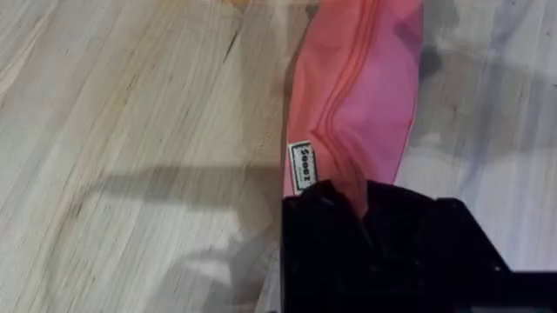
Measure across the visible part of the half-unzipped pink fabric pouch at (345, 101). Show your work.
True size ≈ 8.0 cm
Edges: (292, 94), (414, 111)
Size in pixels = √((414 - 292)² + (111 - 94)²) = 123 px
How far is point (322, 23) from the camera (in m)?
0.202
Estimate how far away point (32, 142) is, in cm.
23.3
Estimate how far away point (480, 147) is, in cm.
29.1
